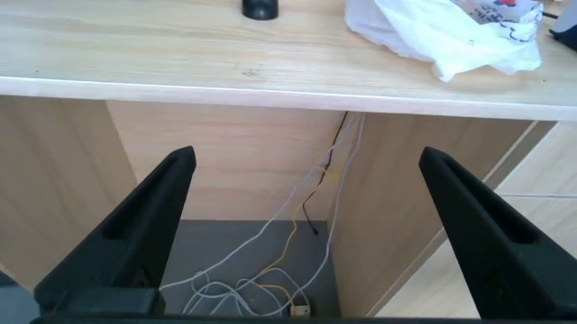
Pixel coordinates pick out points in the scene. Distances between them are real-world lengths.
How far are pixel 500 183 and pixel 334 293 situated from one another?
0.900 metres

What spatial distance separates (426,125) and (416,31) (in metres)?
0.331

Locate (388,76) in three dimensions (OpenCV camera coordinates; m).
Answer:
(0.109, -0.101, 0.335)

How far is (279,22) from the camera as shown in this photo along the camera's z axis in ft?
1.400

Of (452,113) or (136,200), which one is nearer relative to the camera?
(136,200)

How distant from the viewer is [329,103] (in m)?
0.293

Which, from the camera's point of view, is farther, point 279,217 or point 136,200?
point 279,217

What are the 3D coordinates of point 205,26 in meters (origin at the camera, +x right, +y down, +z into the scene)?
(-0.112, -0.186, 0.393)

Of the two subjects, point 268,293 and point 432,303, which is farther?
point 268,293

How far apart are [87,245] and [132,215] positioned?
0.015 metres

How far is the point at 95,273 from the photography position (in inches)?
2.81

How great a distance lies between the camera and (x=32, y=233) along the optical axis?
24.23 inches

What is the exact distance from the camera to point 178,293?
1114mm

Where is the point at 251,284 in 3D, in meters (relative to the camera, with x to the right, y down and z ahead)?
(-0.149, 0.451, 1.154)

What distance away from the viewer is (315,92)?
11.72 inches

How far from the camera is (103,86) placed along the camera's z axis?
25.4 cm

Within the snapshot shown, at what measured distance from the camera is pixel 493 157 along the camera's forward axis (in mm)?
418

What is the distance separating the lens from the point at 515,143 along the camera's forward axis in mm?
390

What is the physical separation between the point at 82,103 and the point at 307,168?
0.716 metres

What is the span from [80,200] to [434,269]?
2.776 feet

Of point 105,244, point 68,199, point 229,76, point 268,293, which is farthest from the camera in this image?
point 268,293

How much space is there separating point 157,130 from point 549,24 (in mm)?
977

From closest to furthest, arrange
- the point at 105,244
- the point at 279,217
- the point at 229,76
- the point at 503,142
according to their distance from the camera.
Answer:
the point at 105,244
the point at 229,76
the point at 503,142
the point at 279,217
